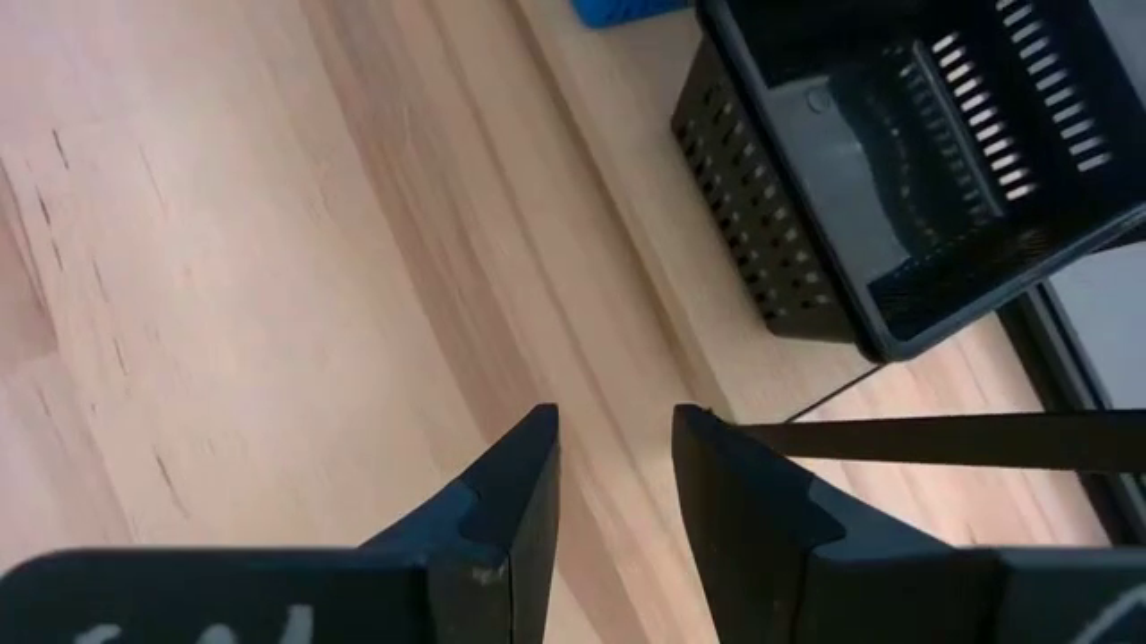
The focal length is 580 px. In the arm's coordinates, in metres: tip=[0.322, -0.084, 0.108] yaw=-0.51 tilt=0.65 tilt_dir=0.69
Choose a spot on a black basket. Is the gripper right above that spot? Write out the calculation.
Black basket: pixel (894, 179)
Going straight down, the gripper lands at: (516, 446)
Error right in the image ≈ 0.144 m
Error up in the image ≈ 0.106 m
Image right, in the arm's axes = (cos(yaw), sin(yaw)) = (cos(-0.51), sin(-0.51)) = (0.873, -0.488)
Image up, in the arm's axes = (-sin(yaw), cos(yaw)) = (0.488, 0.873)
Move = error right × image right + error up × image up = 0.144 × (0.873, -0.488) + 0.106 × (0.488, 0.873) = (0.177, 0.022) m
Goal = tip + move = (0.322, -0.084) + (0.177, 0.022) = (0.499, -0.062) m
Length of the move = √(0.177² + 0.022²) = 0.178 m
Lined up (within 0.02 m)? 0.178 ≥ 0.02, so no
